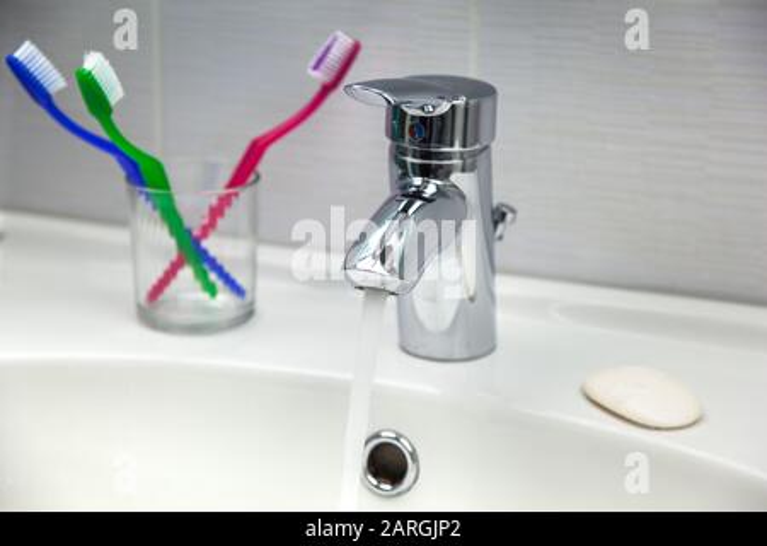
| distance from camera to the chrome faucet located at (437,215) (mm) | 812 |
| measured depth of the pink toothbrush located at (249,161) (mm) | 921 |
| the green toothbrush located at (149,166) camera distance (mm) | 904 |
| the chrome faucet located at (437,215) to the green toothbrush located at (149,166) straight line (mm) | 182 |
| the blue toothbrush located at (43,96) depth from viewpoint (mm) | 881 |
| the clear glass cup located at (222,243)–the pink toothbrush located at (249,161) distance (mm) | 51 |
| camera-to-clear glass cup located at (222,243) distance (mm) | 939 |
